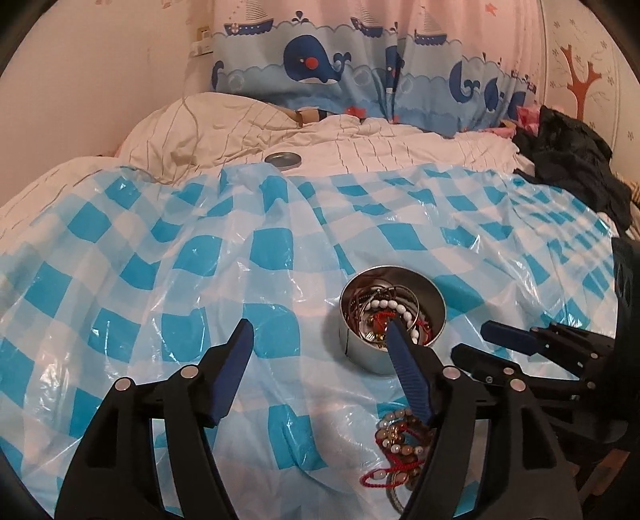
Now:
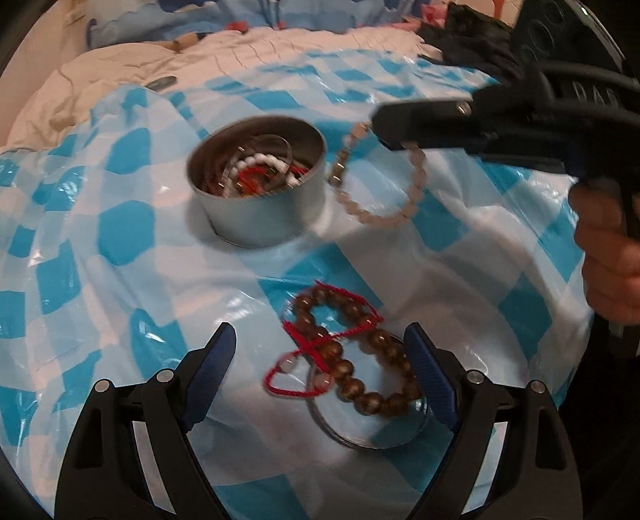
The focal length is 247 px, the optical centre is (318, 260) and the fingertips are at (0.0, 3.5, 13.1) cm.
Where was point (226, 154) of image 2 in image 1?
[364, 288]
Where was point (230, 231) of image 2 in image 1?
[359, 359]
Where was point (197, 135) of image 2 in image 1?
[335, 252]
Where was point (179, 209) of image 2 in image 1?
[316, 323]
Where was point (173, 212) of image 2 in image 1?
[311, 324]
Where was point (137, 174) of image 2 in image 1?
[278, 274]
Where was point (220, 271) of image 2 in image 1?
[350, 391]
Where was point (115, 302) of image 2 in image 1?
[261, 390]
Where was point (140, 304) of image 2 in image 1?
[282, 396]
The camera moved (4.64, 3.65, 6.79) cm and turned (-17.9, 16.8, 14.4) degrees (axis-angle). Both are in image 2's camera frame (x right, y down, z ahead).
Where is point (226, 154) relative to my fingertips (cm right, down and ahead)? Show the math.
Same point in image 1: (364, 288)
Lens distortion: too large to triangulate
Depth ~ 17.7 cm
Right of the camera ~ -7.4 cm
Down from the camera ~ -8.5 cm
Offset = (right, down, depth) - fingertips = (-7.4, -8.5, 17.7) - (0.0, 3.5, 13.1) = (-7.4, -12.0, 4.6) cm
Would closing now pinch that exact spot? no
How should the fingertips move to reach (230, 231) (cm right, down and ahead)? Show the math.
Same point in image 1: (359, 359)
Lens distortion: too large to triangulate
Depth ~ 15.3 cm
Right of the camera ~ -5.7 cm
Down from the camera ~ -1.9 cm
Offset = (right, down, depth) - fingertips = (-5.7, -1.9, 15.3) - (0.0, 3.5, 13.1) = (-5.7, -5.4, 2.2) cm
Would closing now pinch that exact spot? no
